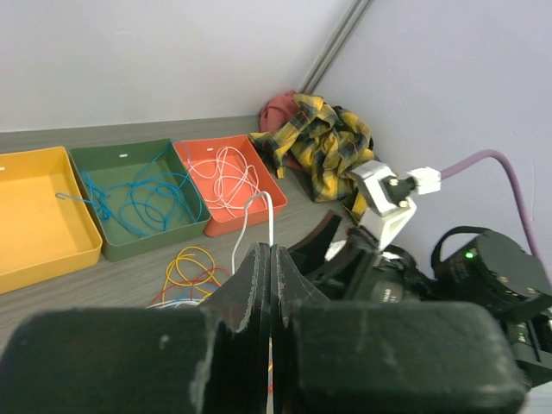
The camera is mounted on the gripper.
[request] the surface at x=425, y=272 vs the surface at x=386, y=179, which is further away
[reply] surface at x=425, y=272
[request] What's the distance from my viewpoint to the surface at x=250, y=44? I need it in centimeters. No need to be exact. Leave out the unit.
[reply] 73
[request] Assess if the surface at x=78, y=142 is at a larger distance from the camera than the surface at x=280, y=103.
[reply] No.
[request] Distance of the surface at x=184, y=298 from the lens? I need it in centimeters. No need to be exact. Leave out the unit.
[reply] 57
